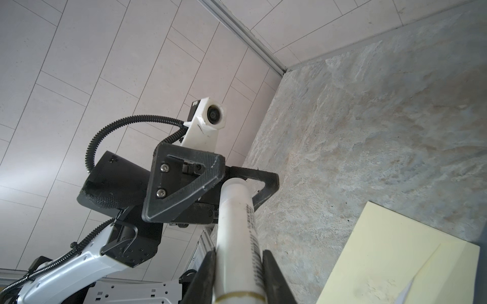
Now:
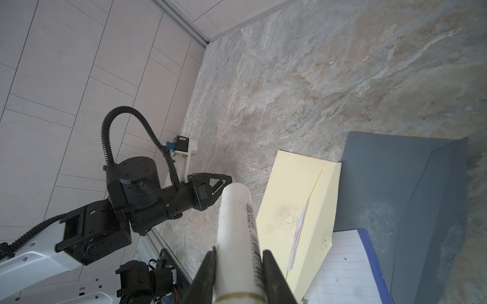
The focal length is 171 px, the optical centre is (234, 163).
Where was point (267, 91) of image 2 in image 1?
[356, 129]
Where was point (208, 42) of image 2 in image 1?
[285, 70]
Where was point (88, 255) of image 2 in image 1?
moved
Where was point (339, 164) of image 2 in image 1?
[476, 247]
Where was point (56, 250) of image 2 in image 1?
moved
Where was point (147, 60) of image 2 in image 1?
[228, 89]
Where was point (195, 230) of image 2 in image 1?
hidden
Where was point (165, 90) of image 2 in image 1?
[239, 114]
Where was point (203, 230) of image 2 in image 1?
hidden
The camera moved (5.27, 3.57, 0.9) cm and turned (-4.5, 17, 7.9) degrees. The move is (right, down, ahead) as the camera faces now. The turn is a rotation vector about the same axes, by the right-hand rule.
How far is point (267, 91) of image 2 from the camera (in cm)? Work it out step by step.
Match in image 1: (356, 129)
Lens distortion: small
With the camera's turn undone = (356, 129) rotated by (4.5, -17, -7.9) degrees = (287, 109)
Disparity in x = 287 − 267 = 20 px
Pixels from centre = 287 − 234 = 53 px
Depth = (focal length × move right − pixels from centre × move ahead) ÷ disparity = (171 × 5.27 − 53 × 0.9) ÷ 20 = (901.17 − 47.7) ÷ 20 = 853.47 ÷ 20 = 42.7 cm
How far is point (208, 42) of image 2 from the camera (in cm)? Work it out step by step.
Match in image 1: (285, 70)
Lens distortion: small, but non-square pixels can throw off triangulation
Depth ≈ 71.3 cm
